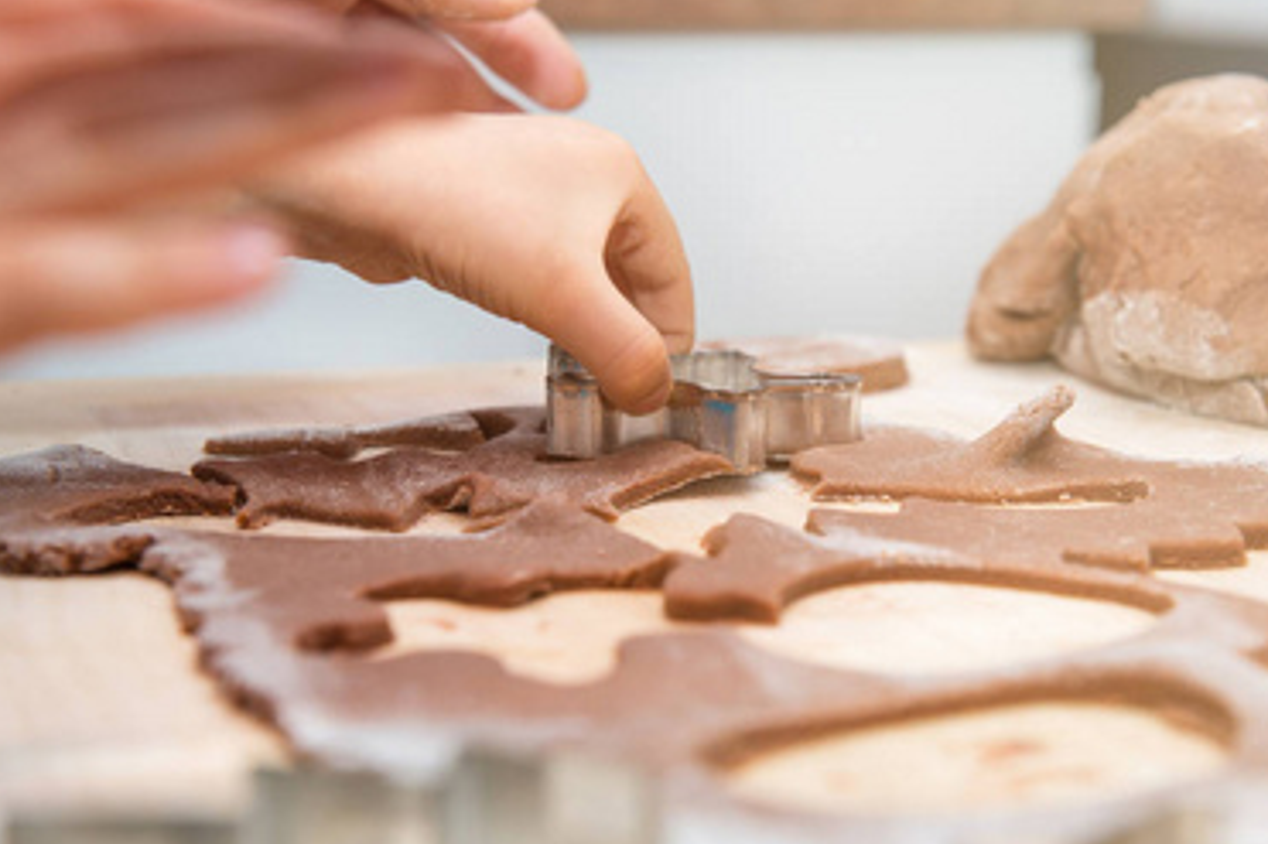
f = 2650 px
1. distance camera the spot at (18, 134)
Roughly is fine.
around 348 mm
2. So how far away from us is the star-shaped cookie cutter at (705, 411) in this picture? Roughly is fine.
around 538 mm
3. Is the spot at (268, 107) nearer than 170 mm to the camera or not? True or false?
false
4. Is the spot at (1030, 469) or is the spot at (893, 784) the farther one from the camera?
the spot at (1030, 469)
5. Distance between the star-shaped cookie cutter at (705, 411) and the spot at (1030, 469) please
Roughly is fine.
around 67 mm
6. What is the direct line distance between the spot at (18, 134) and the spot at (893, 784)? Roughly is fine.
around 154 mm
